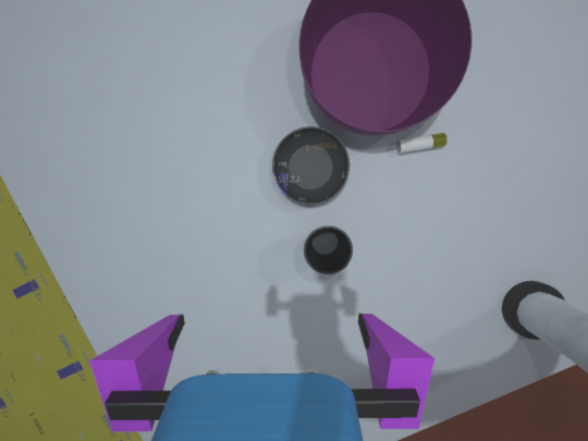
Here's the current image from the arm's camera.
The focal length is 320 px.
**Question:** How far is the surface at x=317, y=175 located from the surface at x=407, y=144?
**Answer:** 14.4 cm

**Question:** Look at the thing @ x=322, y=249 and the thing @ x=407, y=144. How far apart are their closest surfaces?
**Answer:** 15.5 cm

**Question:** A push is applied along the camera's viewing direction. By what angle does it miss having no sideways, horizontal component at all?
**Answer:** 5°

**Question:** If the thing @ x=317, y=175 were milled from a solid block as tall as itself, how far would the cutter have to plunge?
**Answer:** 2.4 cm

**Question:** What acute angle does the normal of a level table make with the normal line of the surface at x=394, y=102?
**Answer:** 0°

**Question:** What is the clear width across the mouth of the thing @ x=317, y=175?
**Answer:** 11.2 cm

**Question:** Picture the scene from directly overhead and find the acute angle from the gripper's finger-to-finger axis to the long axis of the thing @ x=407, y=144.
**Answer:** 9°

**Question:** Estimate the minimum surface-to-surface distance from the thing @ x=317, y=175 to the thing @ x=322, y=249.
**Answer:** 3.5 cm

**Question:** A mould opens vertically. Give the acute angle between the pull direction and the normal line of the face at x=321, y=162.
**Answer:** 0°

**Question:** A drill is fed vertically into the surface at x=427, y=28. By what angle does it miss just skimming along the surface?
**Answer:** 16°

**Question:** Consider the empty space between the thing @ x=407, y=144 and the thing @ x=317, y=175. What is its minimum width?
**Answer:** 8.2 cm

